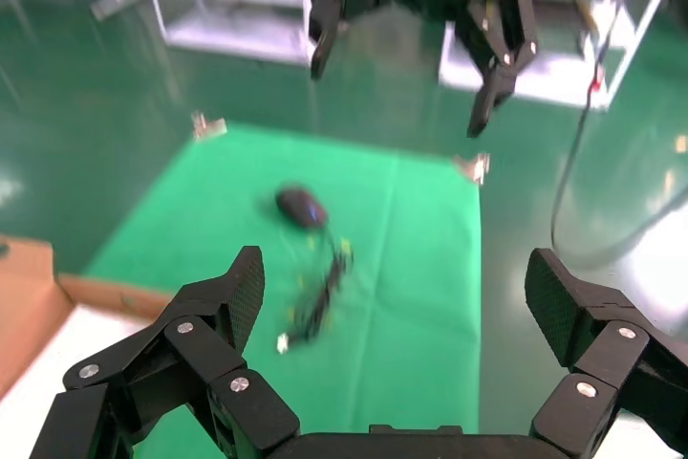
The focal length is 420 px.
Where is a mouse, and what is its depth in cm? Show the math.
Location: (299, 206)
Endpoints: (281, 189), (324, 226)
Apparent size = √((324 - 281)² + (226 - 189)²) = 57 px
True size ≈ 9.2 cm
Distance from the camera = focal length × true size / apparent size = 420 × 9.2 / 57 = 67.8 cm
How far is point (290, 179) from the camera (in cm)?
75.3
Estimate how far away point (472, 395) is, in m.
0.518
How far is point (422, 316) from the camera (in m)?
0.586
